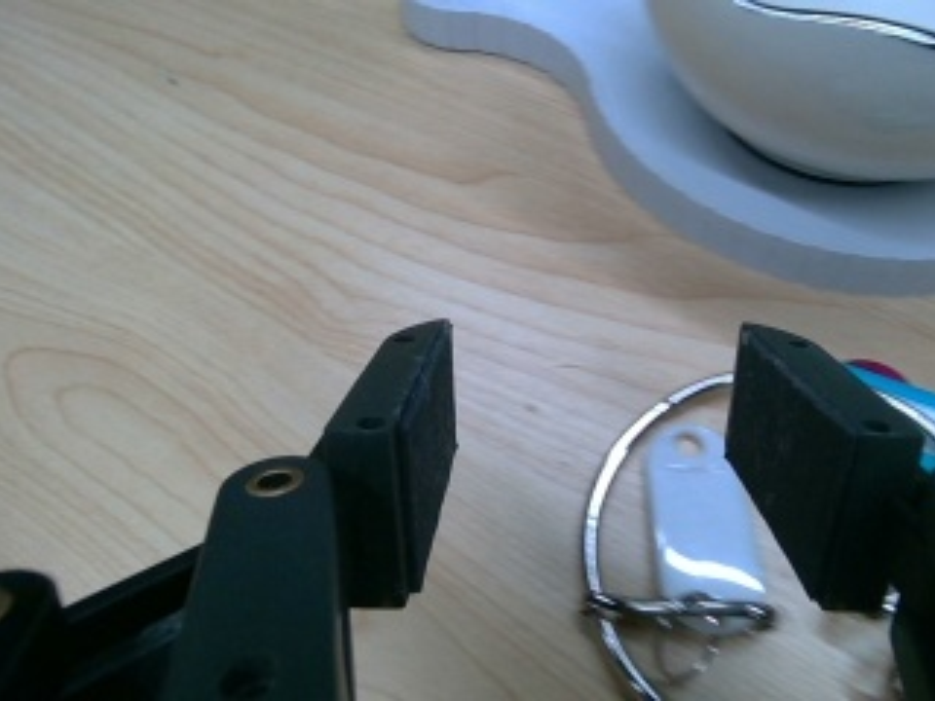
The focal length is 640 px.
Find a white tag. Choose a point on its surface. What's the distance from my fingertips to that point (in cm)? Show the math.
Where the fingertips would meet: pixel (592, 387), depth ≈ 11.2 cm
White tag: pixel (708, 568), depth ≈ 13.4 cm
Ahead = object depth - fingertip depth = 13.4 - 11.2 = 2.2 cm
Right of the fingertips ≈ 2.6 cm
Down from the fingertips ≈ 3.9 cm
Total distance = sqrt(ahead^2 + right^2 + down^2) = sqrt(2.2^2 + 2.6^2 + 3.9^2) = 5.2 cm
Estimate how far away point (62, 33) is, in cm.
25.8
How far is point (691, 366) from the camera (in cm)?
16.6
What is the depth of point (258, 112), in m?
0.226
